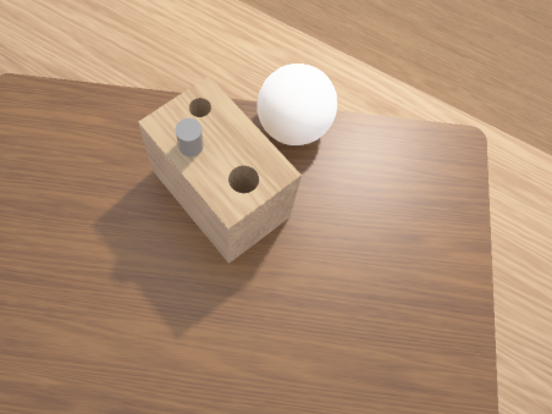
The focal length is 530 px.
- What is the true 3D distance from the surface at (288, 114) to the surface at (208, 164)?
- 9cm
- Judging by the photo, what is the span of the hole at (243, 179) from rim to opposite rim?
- 2cm
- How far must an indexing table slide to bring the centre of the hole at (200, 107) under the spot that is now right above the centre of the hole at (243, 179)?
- 7cm
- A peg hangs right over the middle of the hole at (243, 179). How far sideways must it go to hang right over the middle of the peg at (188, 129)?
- 5cm
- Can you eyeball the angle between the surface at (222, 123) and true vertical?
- 90 degrees
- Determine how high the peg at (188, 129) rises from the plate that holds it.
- 2cm
